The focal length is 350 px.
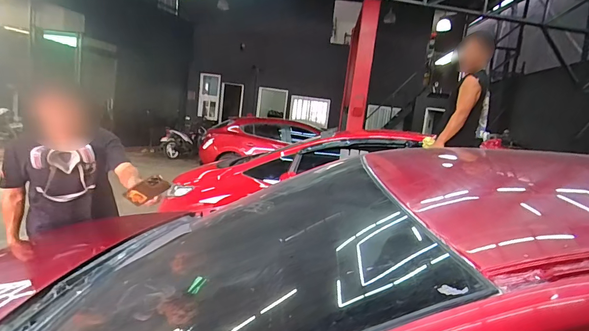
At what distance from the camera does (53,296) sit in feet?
3.109

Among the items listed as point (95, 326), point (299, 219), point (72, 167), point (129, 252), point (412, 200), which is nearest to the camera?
point (299, 219)

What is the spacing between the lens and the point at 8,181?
1.642 metres

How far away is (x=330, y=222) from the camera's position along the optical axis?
0.662 m

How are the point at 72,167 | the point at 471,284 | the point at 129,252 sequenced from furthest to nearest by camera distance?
the point at 72,167
the point at 129,252
the point at 471,284

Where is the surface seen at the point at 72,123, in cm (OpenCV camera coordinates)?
(-104.5, -19.6, 170.7)

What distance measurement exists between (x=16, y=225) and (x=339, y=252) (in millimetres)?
1854

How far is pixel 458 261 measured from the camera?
0.428 metres

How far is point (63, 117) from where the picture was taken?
1667mm

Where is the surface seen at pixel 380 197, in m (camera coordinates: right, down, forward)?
(0.175, 0.066, 0.701)

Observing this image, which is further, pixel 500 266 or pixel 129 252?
pixel 129 252

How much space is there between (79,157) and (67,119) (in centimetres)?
20.5

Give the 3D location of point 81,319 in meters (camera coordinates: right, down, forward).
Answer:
(-0.818, 0.600, 1.392)

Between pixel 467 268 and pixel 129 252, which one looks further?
pixel 129 252

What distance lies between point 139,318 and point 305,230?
1149 mm

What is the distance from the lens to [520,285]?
0.375 m

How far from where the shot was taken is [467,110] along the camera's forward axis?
8.438 feet

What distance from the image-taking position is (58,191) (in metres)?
1.631

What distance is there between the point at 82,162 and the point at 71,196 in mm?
167

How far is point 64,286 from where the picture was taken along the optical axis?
0.996 meters

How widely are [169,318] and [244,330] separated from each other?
1.140 metres

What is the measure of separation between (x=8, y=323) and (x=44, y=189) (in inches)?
35.45

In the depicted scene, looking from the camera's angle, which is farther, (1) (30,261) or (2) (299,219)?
(1) (30,261)
